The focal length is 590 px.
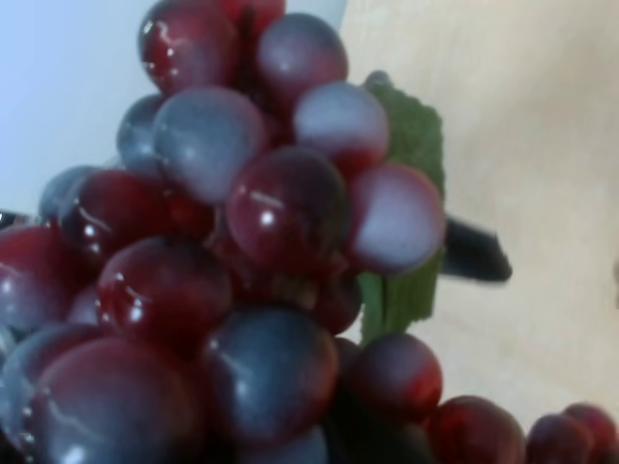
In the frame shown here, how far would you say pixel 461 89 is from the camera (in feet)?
1.539
